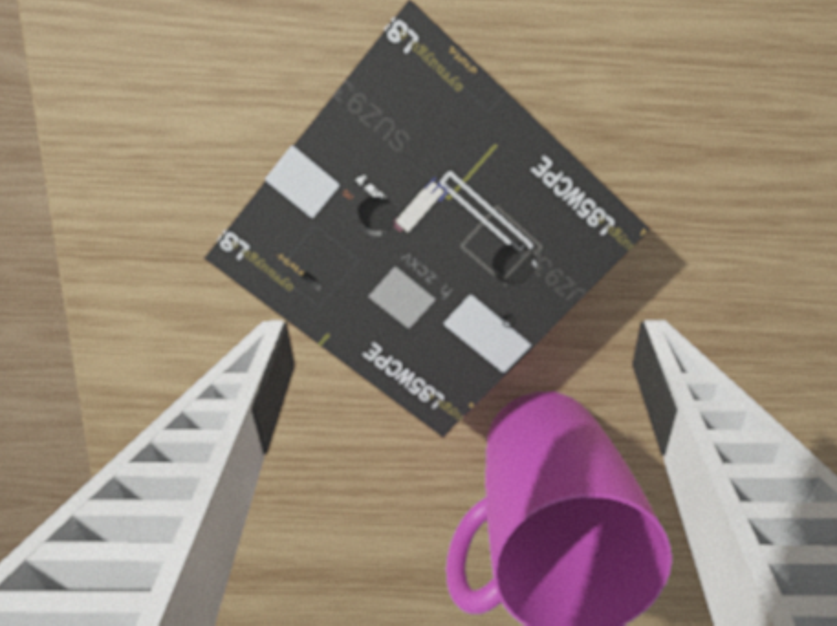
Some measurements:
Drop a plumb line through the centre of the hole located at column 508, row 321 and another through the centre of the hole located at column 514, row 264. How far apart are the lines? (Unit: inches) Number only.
1.0
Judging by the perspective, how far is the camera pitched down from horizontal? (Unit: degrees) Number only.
69
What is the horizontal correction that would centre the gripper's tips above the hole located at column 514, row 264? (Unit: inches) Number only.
1.4
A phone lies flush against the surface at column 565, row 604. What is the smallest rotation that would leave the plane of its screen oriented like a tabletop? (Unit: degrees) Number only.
89
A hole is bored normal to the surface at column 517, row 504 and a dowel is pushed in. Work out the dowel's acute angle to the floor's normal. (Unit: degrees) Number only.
89
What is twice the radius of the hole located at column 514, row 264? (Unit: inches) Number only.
0.8
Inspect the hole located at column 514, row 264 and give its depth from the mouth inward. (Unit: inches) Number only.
0.3
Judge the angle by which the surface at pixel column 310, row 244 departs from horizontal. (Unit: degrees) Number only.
0
